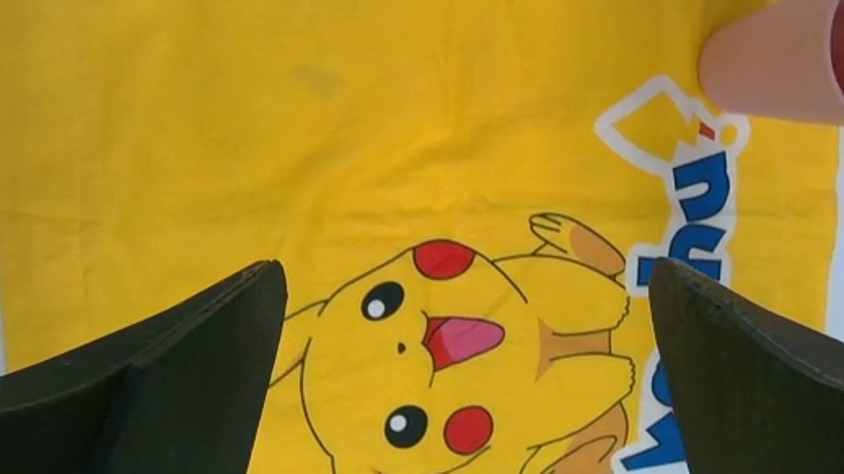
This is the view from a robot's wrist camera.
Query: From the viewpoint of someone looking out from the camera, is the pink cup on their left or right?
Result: right
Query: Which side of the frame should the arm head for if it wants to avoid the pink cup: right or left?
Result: left
